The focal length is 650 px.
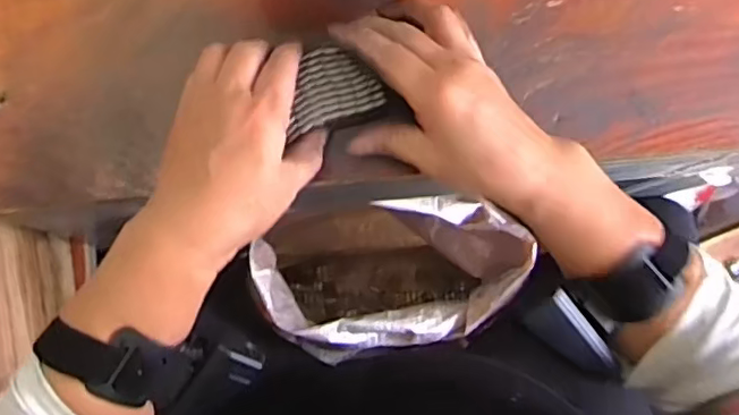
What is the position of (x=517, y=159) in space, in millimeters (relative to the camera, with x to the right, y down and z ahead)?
(79, -26, 351)

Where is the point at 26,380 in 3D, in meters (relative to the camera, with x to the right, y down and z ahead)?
(-0.167, 0.084, 0.318)

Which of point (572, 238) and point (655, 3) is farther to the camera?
point (655, 3)

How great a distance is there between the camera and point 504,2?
0.428m

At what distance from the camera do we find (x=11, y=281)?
0.491 m

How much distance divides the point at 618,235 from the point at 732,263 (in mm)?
791

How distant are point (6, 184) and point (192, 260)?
5.47 inches

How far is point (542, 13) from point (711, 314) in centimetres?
21.4

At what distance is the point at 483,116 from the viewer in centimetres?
34.7

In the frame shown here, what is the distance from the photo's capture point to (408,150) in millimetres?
376

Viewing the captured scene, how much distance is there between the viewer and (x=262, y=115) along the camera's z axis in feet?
1.097

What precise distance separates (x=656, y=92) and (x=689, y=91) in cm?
2.4

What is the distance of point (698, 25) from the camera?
0.445 meters

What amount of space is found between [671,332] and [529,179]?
0.407ft

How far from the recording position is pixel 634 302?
0.371 m

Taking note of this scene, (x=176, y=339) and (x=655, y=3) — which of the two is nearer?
(x=176, y=339)

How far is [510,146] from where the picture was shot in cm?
35.0

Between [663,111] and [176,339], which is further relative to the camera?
[663,111]

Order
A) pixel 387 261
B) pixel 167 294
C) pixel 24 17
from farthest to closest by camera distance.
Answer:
pixel 387 261, pixel 24 17, pixel 167 294

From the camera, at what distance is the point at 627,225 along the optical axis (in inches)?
14.29

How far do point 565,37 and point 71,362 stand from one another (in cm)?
35.1

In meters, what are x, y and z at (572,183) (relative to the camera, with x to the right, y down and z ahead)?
(0.112, -0.013, 0.358)

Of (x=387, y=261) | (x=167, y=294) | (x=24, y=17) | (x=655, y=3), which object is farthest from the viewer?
(x=387, y=261)
